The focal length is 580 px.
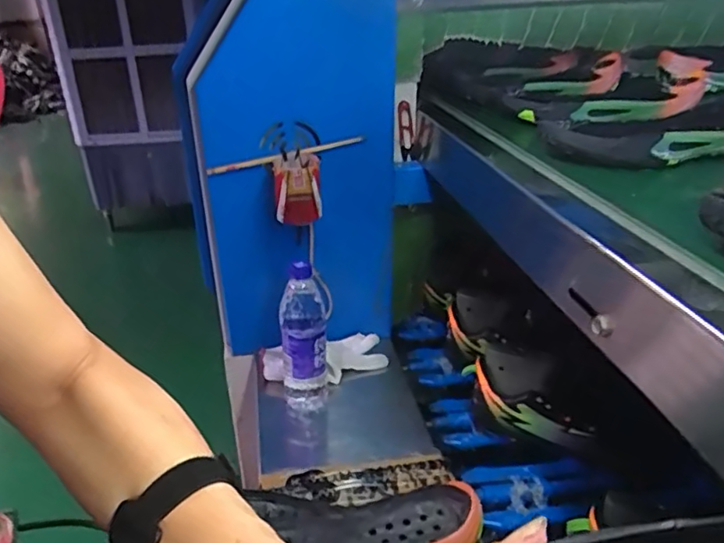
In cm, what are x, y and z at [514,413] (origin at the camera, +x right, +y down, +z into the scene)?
(20.5, 19.1, 80.4)

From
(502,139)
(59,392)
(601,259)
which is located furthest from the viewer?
(502,139)

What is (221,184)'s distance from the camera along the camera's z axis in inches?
35.20

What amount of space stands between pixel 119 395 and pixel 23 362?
56mm

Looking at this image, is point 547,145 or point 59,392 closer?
point 59,392

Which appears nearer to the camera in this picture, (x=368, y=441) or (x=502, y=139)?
(x=502, y=139)

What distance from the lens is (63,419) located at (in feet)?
1.101

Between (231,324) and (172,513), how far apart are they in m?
0.695

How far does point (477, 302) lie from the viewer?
3.115 ft

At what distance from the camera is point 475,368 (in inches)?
33.12

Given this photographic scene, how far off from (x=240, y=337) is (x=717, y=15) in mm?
872

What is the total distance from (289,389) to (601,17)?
28.86 inches

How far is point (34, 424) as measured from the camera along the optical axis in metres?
0.340

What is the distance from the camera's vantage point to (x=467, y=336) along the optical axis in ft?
3.105

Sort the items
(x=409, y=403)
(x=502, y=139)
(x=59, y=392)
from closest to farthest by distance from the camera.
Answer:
(x=59, y=392), (x=502, y=139), (x=409, y=403)

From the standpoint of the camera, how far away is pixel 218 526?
287 mm

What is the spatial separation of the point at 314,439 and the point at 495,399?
261mm

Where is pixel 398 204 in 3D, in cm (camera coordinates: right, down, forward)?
(5.7, -10.8, 93.8)

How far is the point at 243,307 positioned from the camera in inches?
38.20

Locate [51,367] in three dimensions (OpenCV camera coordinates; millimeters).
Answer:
(-179, 55, 325)

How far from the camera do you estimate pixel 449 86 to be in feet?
3.118

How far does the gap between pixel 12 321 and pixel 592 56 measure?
89.5 cm

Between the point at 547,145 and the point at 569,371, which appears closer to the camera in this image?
the point at 547,145
